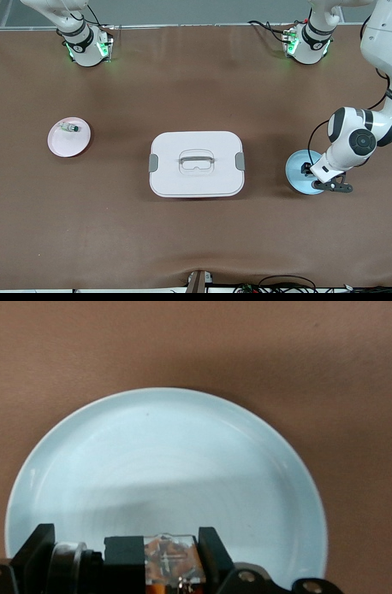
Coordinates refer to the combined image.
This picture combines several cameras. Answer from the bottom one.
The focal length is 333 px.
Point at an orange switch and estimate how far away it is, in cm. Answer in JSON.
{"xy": [153, 568], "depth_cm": 13.5}
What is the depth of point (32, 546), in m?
0.133
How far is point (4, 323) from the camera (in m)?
0.198
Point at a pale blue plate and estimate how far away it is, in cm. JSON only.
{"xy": [163, 455], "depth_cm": 19.8}
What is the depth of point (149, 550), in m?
0.146
